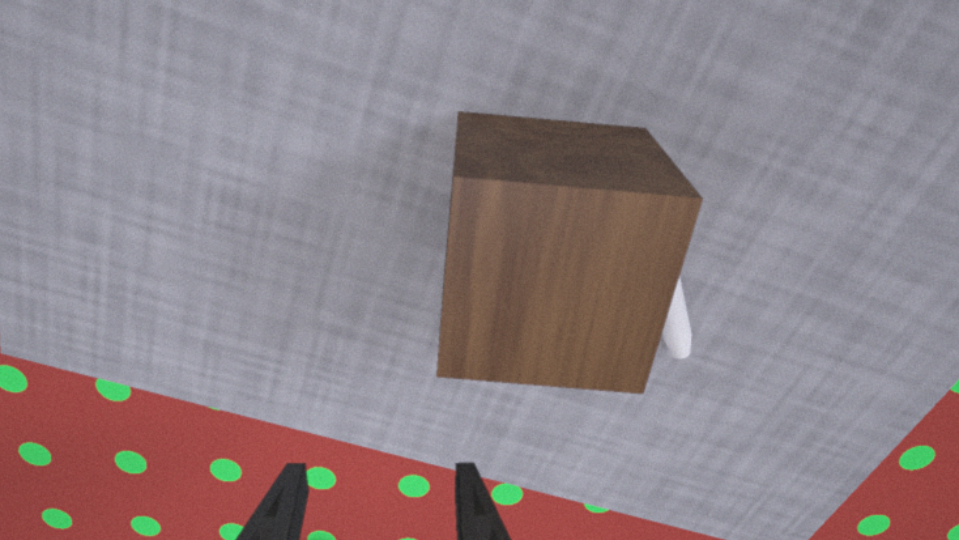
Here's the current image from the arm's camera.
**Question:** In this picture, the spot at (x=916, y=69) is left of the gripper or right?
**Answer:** right

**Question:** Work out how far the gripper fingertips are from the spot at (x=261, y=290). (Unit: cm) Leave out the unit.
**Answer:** 7.8

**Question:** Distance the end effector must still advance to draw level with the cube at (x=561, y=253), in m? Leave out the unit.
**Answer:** 0.009

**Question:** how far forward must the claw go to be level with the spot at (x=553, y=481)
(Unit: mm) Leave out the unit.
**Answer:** 58

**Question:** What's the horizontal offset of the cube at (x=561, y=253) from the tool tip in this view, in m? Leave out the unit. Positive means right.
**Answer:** +0.041

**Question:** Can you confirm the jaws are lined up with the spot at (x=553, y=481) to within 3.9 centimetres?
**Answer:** no

